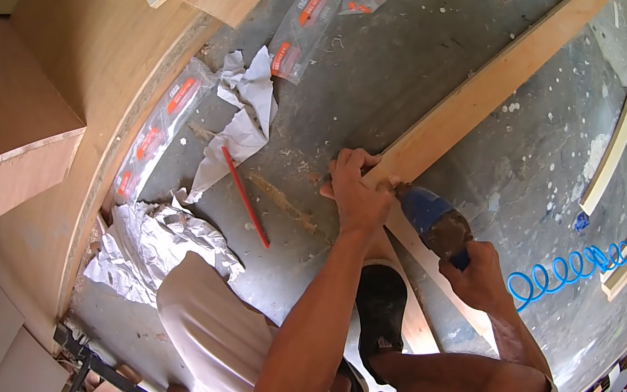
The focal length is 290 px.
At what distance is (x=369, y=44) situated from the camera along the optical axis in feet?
1.292

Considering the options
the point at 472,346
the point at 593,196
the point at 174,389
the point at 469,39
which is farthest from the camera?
the point at 174,389

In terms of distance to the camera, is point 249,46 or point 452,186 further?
point 452,186

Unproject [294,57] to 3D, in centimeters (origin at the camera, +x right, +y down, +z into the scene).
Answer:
(-3.1, -21.2, 39.6)

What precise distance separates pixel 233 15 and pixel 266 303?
20.81 inches

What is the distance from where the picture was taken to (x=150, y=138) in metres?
0.432

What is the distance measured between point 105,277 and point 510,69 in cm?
96.2

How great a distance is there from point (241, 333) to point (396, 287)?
0.991 ft

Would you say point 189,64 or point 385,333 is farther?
point 385,333

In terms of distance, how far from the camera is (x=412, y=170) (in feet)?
1.385

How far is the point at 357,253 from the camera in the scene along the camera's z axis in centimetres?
35.9

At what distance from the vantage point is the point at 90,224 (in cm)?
47.5

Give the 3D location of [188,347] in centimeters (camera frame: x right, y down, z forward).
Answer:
(-17.0, 19.6, 31.2)

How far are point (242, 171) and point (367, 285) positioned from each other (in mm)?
302

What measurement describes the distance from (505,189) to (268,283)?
20.24 inches

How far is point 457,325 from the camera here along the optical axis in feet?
1.922

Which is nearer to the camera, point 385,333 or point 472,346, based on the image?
point 385,333

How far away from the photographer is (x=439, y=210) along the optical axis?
11.24 inches

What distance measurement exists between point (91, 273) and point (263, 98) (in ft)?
1.999

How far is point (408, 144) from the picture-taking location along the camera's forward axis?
41.0cm

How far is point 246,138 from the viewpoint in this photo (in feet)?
1.418

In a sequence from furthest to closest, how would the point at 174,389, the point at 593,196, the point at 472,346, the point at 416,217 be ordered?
1. the point at 174,389
2. the point at 472,346
3. the point at 593,196
4. the point at 416,217

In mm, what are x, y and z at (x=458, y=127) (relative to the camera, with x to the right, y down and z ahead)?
(226, -112, 396)
